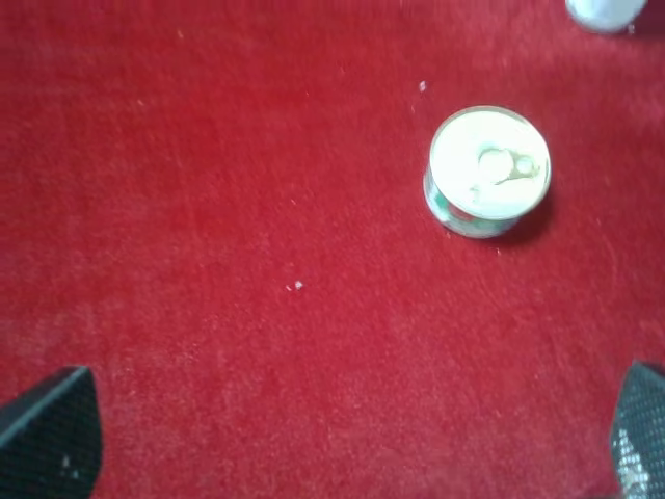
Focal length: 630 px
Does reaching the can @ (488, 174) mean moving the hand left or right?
Right

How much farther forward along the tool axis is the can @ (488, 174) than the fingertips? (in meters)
Around 0.227 m

